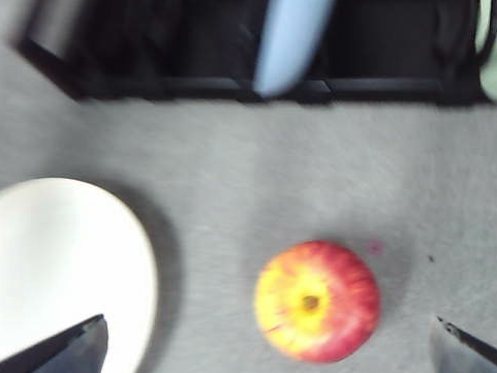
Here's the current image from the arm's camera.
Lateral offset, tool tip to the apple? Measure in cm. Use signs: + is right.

+2.2

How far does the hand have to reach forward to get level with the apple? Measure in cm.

11.2

